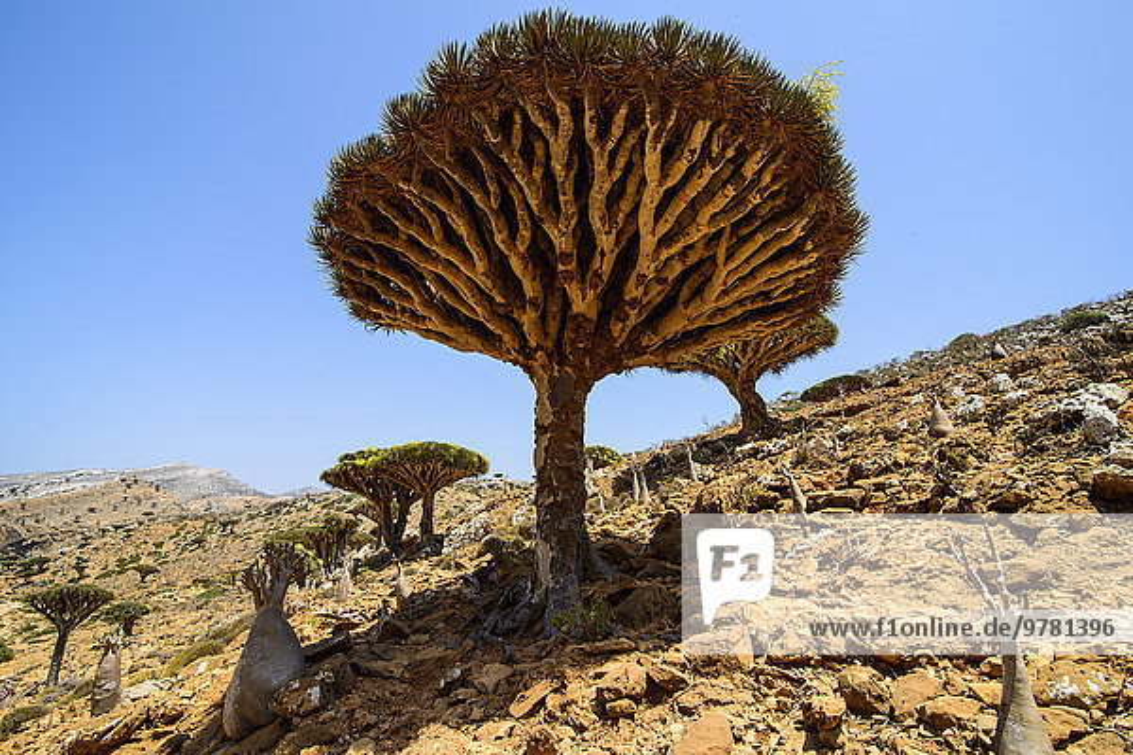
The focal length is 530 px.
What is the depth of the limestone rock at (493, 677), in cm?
421.9
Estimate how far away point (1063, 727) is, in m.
2.477
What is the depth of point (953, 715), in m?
2.717
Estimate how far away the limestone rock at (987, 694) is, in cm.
282.0
